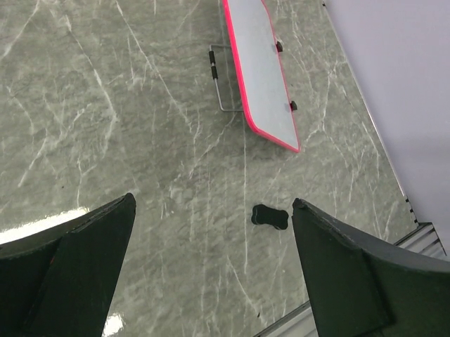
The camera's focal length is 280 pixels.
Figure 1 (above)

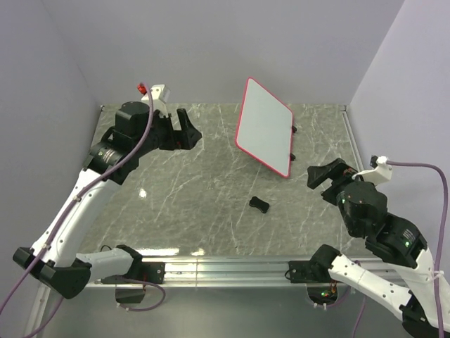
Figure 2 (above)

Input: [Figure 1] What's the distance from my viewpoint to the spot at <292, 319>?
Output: 517 millimetres.
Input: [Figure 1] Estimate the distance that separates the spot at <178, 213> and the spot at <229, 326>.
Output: 214 millimetres.
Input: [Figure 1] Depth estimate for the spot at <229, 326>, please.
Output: 470 millimetres.
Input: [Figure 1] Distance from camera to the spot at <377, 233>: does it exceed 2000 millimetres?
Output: No.
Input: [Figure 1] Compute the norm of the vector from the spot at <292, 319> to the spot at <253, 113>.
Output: 400 millimetres.
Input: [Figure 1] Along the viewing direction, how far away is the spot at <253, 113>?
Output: 357 millimetres.
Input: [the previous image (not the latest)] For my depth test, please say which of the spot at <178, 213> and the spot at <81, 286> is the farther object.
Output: The spot at <178, 213>.
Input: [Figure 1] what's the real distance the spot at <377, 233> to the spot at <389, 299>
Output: 685 millimetres.
